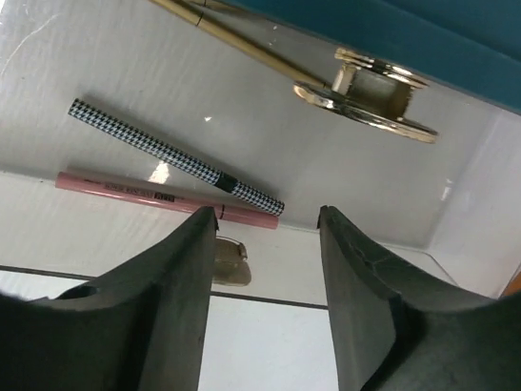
Say someone nudges the houndstooth pencil at x=84, y=113 straight toward the middle of the picture. Would it slide right or left? right
A gripper heading camera-right to come level with the thin pink pencil at x=120, y=192 halts here. Which error is this, stopped short or overshot? overshot
To measure how far the thin pink pencil at x=120, y=192 is from the gripper, holding the tape's zero end at the thin pink pencil at x=120, y=192, which way would the tape run as seen from the camera, left or right? right
Reading the image from its top edge downward, does the thin pink pencil at x=120, y=192 come before the houndstooth pencil at x=84, y=113? no
